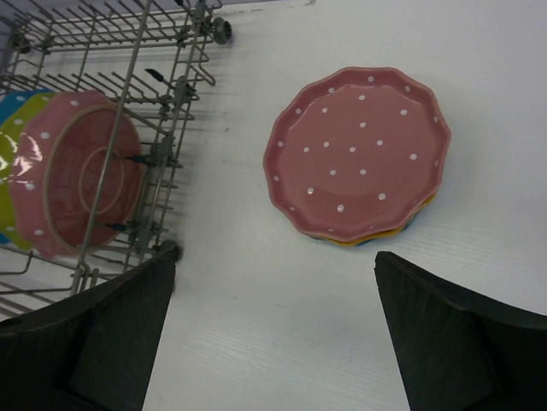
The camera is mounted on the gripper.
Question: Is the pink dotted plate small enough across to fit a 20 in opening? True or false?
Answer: True

